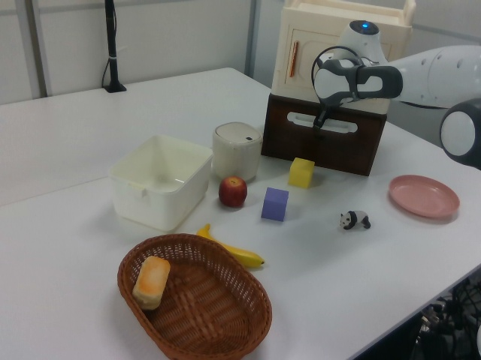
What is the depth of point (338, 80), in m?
0.97
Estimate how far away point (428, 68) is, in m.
0.80
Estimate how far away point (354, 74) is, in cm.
92.8
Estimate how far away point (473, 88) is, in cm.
73.2
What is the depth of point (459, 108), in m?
0.70
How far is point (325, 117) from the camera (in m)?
1.27
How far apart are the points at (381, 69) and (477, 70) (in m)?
0.18
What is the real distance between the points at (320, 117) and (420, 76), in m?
0.42
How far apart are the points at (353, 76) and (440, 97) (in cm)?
18.9
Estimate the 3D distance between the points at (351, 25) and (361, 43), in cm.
4.8
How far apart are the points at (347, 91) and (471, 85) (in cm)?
26.9
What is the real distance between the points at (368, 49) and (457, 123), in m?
0.40
